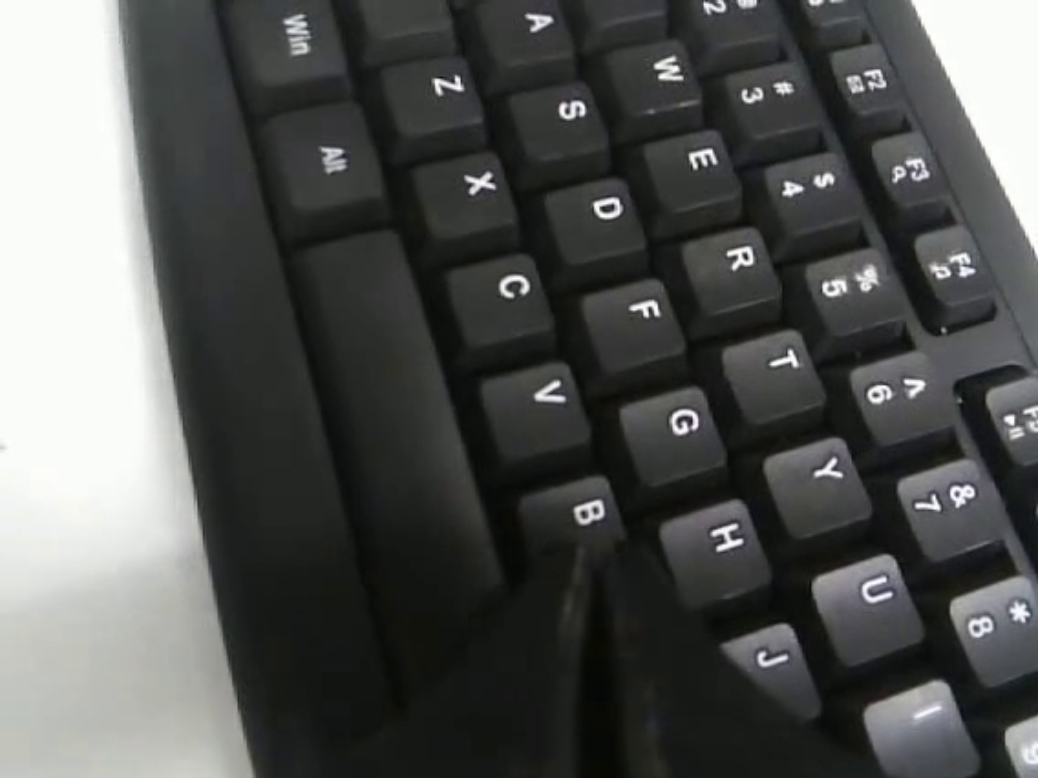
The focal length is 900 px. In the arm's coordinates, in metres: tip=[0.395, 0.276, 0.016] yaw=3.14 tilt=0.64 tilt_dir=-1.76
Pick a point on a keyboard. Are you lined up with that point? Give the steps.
Keyboard: pixel (530, 278)
Where the gripper would land, going straight down: (586, 654)
Gap right in the picture ≈ -0.010 m
Gap up in the picture ≈ 0.057 m
Picture right, in the arm's axes = (cos(yaw), sin(yaw)) = (cos(3.14), sin(3.14)) = (-1.000, 0.002)
Picture up, in the arm's axes = (-sin(yaw), cos(yaw)) = (-0.002, -1.000)
Move = gap right × picture right + gap up × picture up = -0.010 × (-1.000, 0.002) + 0.057 × (-0.002, -1.000) = (0.010, -0.057) m
Target = tip + move = (0.395, 0.276) + (0.010, -0.057) = (0.405, 0.219) m
Distance to move = √(0.010² + (-0.057)²) = 0.058 m
Lined up (within 0.02 m)? 0.058 ≥ 0.02, so no
